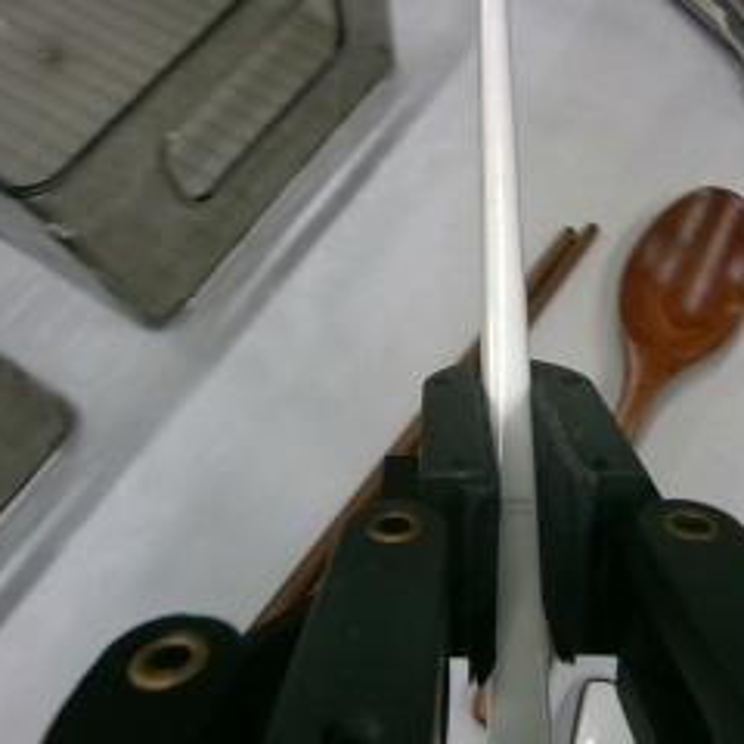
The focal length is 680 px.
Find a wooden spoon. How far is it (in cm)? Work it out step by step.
Position in the image: (689, 271)
Edges: (628, 264), (716, 346)
Apparent size = √((716 - 628)² + (346 - 264)²) = 120 px
True size ≈ 3.8 cm
Depth = focal length × true size / apparent size = 680 × 3.8 / 120 = 21.5 cm
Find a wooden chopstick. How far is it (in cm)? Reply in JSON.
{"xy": [559, 261], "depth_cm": 23.6}
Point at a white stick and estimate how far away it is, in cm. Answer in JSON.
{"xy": [516, 689], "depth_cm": 8.0}
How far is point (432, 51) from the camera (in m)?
0.279
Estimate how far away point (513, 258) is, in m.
0.135
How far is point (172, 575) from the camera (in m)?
0.201
